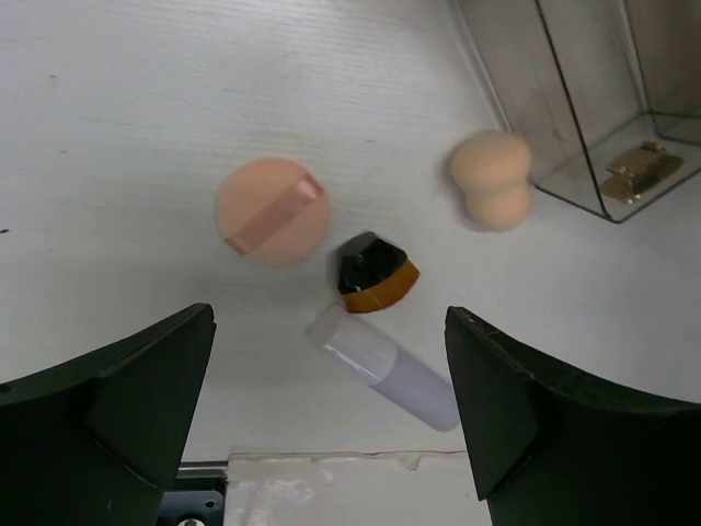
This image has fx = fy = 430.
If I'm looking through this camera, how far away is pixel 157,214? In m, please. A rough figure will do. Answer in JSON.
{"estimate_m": 0.23}
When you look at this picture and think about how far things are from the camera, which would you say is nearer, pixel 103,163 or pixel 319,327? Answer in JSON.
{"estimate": "pixel 103,163"}
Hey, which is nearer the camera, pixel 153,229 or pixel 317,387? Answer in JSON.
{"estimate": "pixel 153,229"}
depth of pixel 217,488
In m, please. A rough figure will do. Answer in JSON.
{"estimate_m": 0.30}
